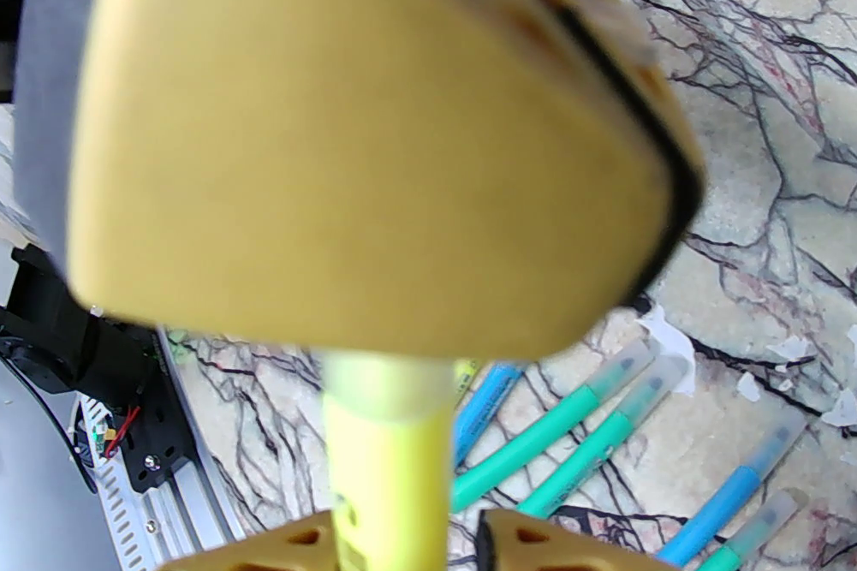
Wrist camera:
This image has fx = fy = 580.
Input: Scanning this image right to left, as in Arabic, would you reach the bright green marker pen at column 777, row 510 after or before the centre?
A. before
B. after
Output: A
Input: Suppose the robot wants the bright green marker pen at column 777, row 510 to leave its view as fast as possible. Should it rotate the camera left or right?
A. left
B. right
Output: A
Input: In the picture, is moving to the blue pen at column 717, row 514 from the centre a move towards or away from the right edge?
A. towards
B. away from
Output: A
